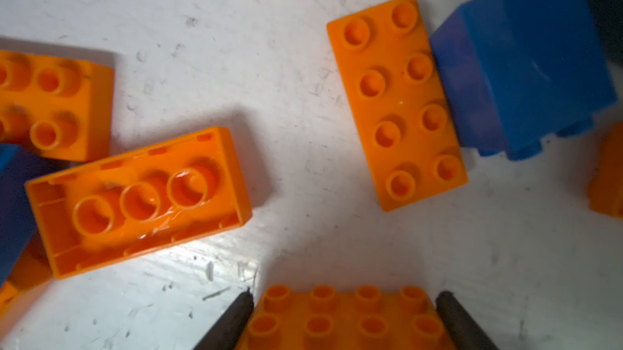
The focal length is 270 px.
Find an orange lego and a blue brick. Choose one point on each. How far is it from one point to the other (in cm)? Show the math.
Orange lego: pixel (380, 41), depth ≈ 8.9 cm
Blue brick: pixel (527, 83), depth ≈ 6.9 cm
Difference across the image ≈ 4.0 cm
Depth difference = 8.9 - 6.9 = 2.0 cm
Total distance = sqrt(difference across the image^2 + depth difference^2) = sqrt(4.0^2 + 2.0^2) = 4.5 cm
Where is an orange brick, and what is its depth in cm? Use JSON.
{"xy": [366, 341], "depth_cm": 7.3}
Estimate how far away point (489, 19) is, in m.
0.068
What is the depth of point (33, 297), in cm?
10.1
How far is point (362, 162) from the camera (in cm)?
10.1
